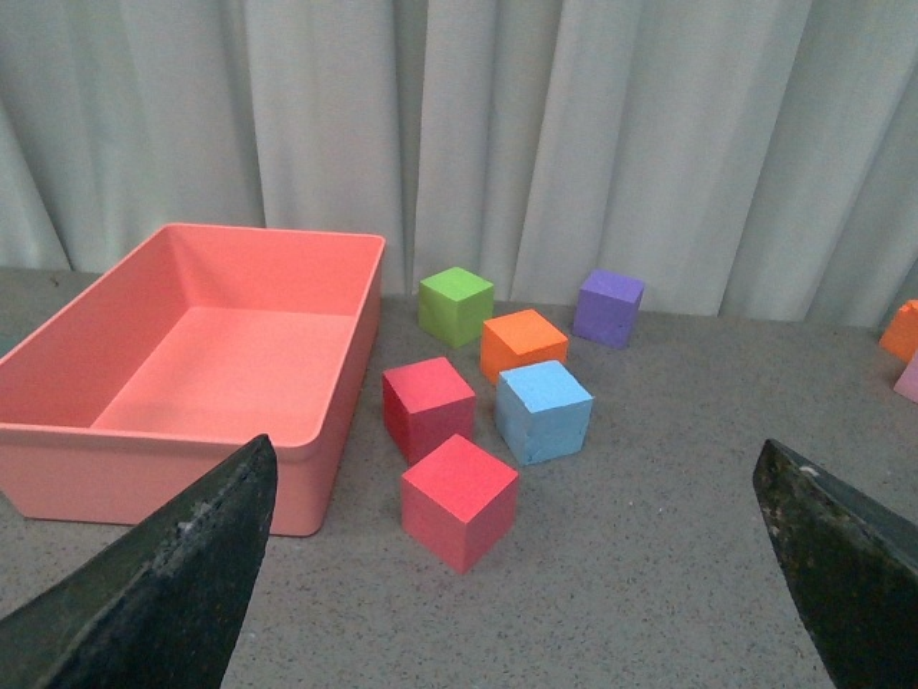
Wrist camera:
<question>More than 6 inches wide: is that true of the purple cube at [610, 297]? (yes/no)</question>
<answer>No.</answer>
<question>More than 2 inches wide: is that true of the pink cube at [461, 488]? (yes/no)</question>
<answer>Yes.</answer>
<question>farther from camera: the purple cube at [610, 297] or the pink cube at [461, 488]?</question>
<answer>purple cube</answer>
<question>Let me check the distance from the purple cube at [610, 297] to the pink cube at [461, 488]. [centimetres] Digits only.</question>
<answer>33.0</answer>
